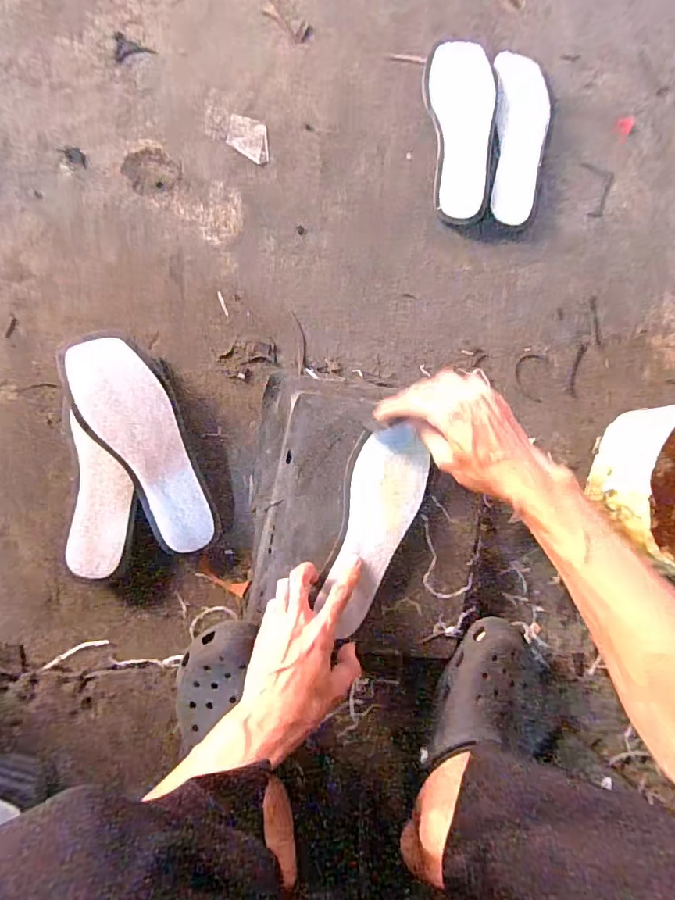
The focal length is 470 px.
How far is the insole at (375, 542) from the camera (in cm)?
52.3
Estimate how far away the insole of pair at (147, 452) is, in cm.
51.2
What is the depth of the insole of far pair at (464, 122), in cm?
62.3
